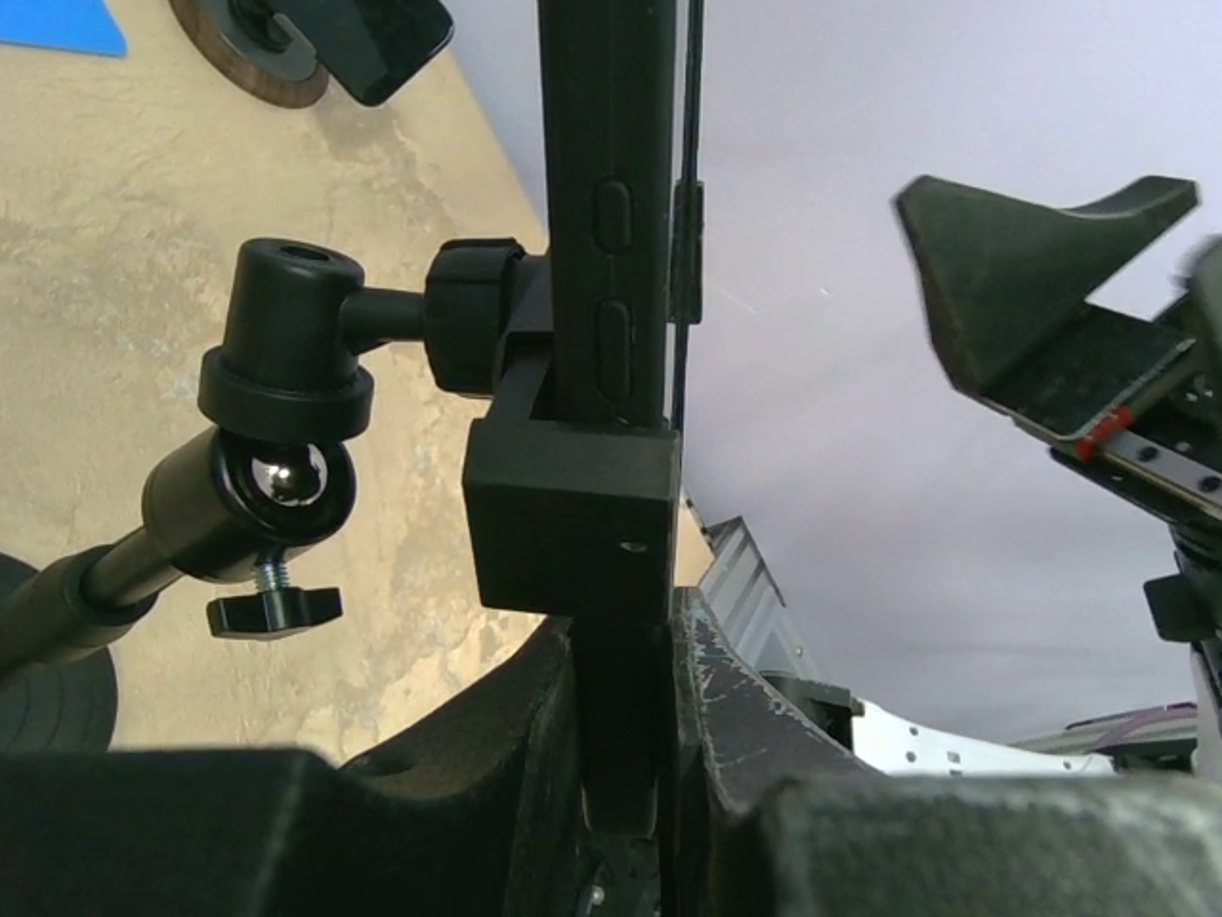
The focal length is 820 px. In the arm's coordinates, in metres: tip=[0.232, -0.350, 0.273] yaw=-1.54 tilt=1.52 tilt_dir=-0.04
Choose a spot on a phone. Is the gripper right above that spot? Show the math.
Phone: pixel (617, 249)
Where the gripper would land: (25, 827)
Gap right in the picture: about -0.064 m (measured in the arm's xy plane; from this camera angle, the point appears right of the landing spot)
Gap up in the picture: about -0.002 m
Picture right, in the arm's axes = (cos(yaw), sin(yaw)) = (cos(-1.54), sin(-1.54)) = (0.031, -1.000)
Picture up, in the arm's axes = (-sin(yaw), cos(yaw)) = (1.000, 0.031)
Move = gap right * picture right + gap up * picture up = -0.064 * (0.031, -1.000) + (-0.002) * (1.000, 0.031) = (-0.004, 0.064) m
Goal = tip + move = (0.232, -0.350) + (-0.004, 0.064) = (0.228, -0.286) m
Length of the move = sqrt((-0.004)^2 + 0.064^2) = 0.064 m
Lined up (within 0.02 m)? 0.064 >= 0.02, so no
